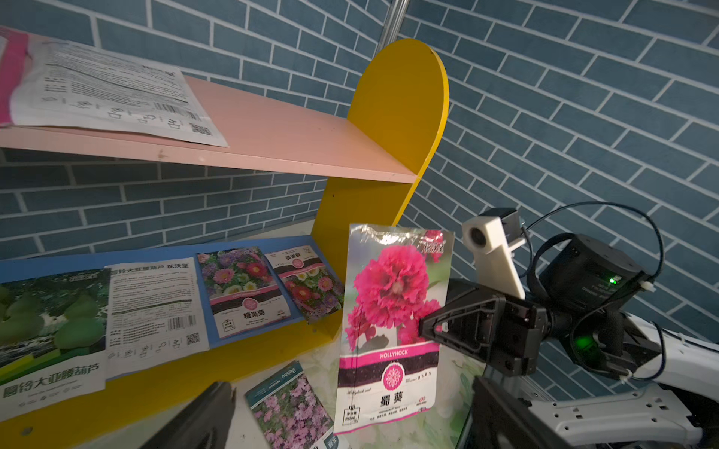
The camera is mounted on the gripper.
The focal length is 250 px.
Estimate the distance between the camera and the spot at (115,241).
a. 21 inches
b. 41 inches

a

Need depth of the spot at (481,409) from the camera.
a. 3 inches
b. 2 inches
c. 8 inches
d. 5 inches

a

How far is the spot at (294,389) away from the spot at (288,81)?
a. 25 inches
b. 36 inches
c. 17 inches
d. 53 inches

a

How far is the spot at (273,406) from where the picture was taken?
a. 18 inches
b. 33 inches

a

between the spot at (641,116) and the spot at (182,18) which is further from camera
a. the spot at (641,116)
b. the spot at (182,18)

a

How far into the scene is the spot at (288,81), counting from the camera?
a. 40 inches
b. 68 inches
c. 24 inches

c

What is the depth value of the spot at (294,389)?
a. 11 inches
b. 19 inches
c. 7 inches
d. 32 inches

b

